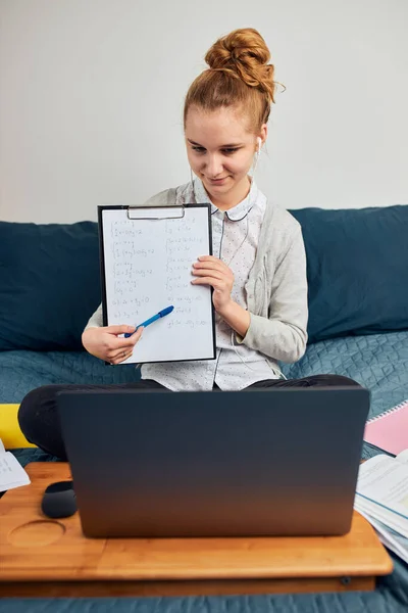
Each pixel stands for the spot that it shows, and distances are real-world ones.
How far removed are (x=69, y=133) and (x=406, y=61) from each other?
1.10 metres

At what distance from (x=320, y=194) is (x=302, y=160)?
0.42ft

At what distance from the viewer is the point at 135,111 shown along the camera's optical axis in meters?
2.02

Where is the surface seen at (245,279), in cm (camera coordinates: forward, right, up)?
(143, 9, 6)

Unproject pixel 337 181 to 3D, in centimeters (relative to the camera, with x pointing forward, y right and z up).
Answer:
(210, 44, 41)

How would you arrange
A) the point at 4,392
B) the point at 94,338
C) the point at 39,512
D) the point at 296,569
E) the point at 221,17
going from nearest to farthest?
the point at 296,569, the point at 39,512, the point at 94,338, the point at 4,392, the point at 221,17

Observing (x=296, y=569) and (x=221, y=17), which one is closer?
(x=296, y=569)

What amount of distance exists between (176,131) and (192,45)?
0.26 meters

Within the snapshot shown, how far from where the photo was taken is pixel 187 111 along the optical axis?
131 centimetres

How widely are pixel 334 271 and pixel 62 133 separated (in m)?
0.97

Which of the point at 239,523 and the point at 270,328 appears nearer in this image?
the point at 239,523

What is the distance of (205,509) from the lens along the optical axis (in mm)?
771

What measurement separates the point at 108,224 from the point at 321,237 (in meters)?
0.79

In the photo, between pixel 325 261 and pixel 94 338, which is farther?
pixel 325 261

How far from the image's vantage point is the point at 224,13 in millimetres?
1980

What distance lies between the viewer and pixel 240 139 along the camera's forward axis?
1.28 metres

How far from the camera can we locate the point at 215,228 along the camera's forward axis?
1.44 metres

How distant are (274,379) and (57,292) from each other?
728 millimetres

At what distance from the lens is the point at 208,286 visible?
4.04 feet

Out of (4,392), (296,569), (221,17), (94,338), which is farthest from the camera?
(221,17)

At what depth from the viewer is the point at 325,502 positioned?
30.0 inches

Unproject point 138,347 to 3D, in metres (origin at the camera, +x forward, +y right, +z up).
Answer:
(1.27, -0.13, -0.08)

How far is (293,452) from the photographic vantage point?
2.40 ft
